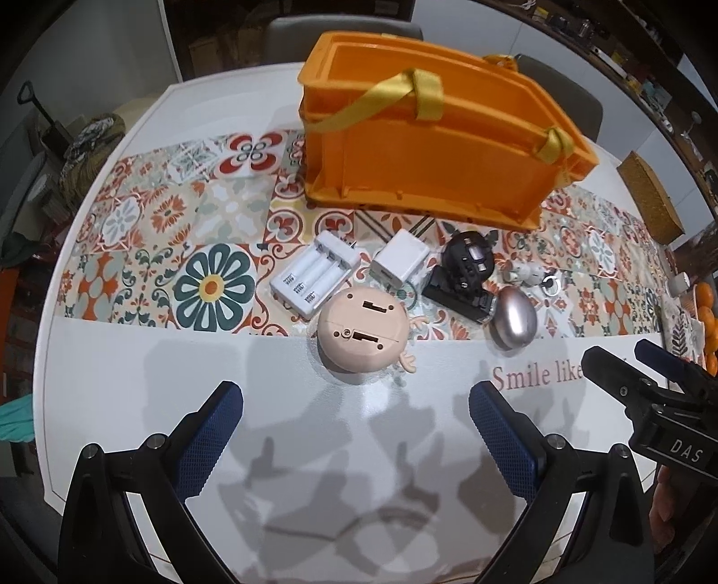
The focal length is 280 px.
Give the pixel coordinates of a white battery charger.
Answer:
(314,279)

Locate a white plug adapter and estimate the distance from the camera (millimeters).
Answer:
[400, 263], 242 millimeters

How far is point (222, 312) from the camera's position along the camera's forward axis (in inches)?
9.29

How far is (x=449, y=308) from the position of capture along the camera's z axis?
0.830 feet

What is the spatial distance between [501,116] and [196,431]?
0.871ft

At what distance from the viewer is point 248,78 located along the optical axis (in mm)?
393

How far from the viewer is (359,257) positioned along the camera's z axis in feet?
0.81

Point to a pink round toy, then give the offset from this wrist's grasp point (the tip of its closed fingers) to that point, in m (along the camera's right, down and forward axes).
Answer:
[362,335], offset (0.005, -0.013, 0.072)

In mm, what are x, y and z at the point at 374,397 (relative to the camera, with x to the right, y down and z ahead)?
(15, 78, 224)

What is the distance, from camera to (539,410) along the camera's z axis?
22.8 cm

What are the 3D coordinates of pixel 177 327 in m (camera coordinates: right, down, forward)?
(-0.174, 0.021, 0.227)

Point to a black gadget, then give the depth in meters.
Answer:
(464,279), 0.231 meters

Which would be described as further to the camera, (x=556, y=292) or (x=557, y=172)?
(x=556, y=292)

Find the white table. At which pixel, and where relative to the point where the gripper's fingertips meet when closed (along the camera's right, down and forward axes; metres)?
(134, 381), offset (-0.223, 0.042, 0.074)

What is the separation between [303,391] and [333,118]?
8.58 inches

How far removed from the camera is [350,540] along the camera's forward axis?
0.18 m

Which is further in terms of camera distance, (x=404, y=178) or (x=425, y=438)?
(x=404, y=178)

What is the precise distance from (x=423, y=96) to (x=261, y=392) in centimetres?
26.4

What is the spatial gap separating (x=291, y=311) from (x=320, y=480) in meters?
0.15

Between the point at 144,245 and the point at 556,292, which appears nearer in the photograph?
the point at 144,245

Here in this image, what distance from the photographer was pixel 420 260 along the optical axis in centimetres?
24.6

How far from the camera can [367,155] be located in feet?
0.73

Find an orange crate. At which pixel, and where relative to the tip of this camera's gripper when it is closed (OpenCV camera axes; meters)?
(430,148), offset (0.065, -0.171, 0.076)
